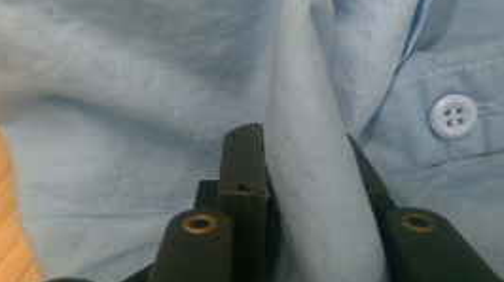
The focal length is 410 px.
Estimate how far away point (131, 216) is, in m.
0.10
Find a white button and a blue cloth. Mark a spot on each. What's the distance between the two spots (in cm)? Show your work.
White button: pixel (453, 114), depth: about 10.5 cm
Blue cloth: pixel (141, 27), depth: about 11.6 cm
Offset across the image: about 8.7 cm
Depth offset = 11.6 - 10.5 = 1.1 cm
Total distance = sqrt(offset across the image^2 + depth offset^2) = sqrt(8.7^2 + 1.1^2) = 8.8 cm
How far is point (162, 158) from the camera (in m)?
0.11
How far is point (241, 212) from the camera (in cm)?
7.9
